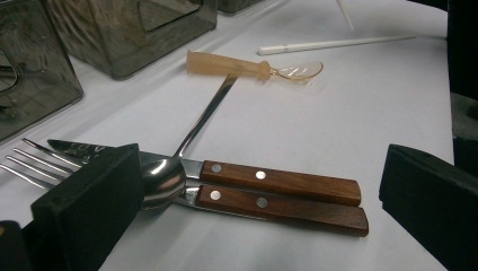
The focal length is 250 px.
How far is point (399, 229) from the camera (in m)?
0.147
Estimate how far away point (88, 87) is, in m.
0.206
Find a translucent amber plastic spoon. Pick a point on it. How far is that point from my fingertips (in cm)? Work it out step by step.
Where the fingertips would meet: at (259, 151), depth ~ 11.4 cm
Translucent amber plastic spoon: at (204, 63), depth ~ 22.8 cm
Forward = object depth - fingertip depth = 22.8 - 11.4 = 11.4 cm
Right of the fingertips ~ -4.2 cm
Down from the fingertips ~ -7.4 cm
Distance = sqrt(forward**2 + right**2 + down**2) = sqrt(11.4**2 + (-4.2)**2 + (-7.4)**2) = 14.2 cm
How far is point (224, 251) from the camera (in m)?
0.129
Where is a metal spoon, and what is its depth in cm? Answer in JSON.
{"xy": [164, 172], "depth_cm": 13.2}
